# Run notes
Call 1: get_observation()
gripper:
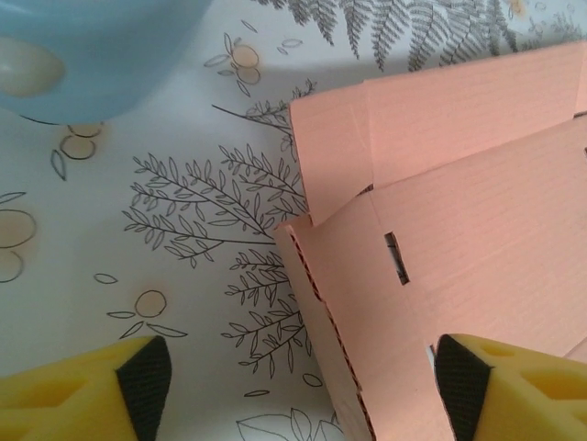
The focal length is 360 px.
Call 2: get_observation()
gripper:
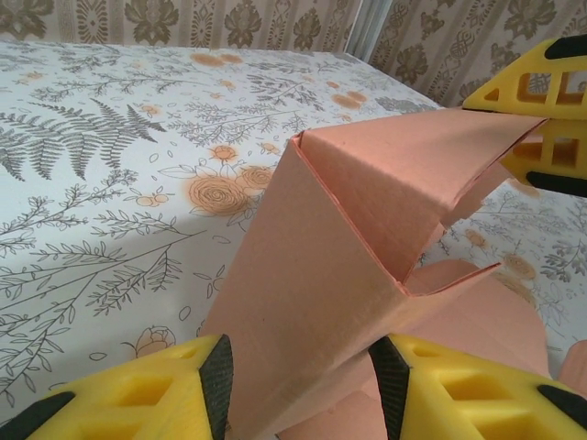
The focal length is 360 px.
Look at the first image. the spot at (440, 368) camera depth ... 4 inches
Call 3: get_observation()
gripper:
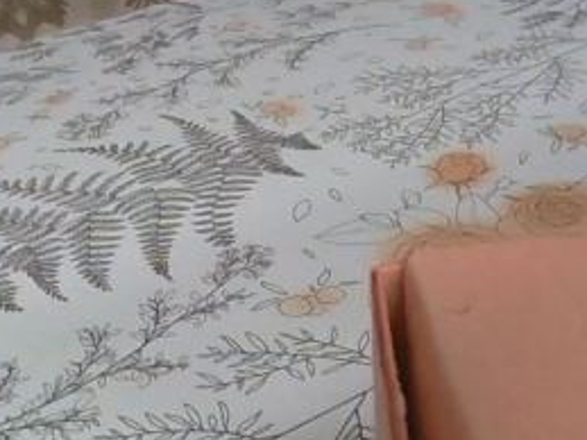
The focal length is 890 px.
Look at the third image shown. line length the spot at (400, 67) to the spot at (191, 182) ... 4 inches
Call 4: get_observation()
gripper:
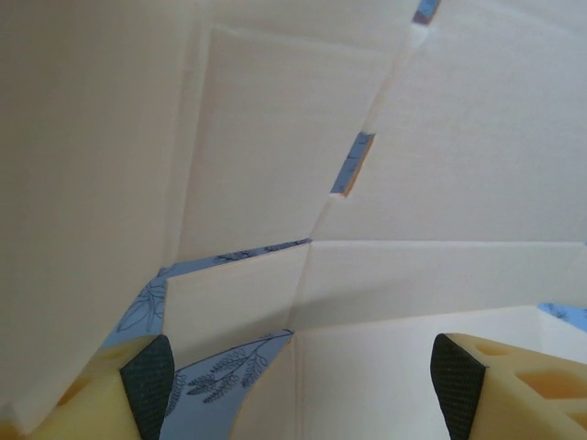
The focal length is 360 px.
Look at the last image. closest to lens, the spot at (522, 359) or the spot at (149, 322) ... The spot at (522, 359)
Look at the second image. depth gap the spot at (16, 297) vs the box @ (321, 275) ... 3 inches
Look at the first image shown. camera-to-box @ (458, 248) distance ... 6 inches
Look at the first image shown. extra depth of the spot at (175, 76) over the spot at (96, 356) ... 2 inches
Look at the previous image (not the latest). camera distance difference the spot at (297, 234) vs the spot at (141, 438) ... 3 inches
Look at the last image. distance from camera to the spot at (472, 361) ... 3 inches
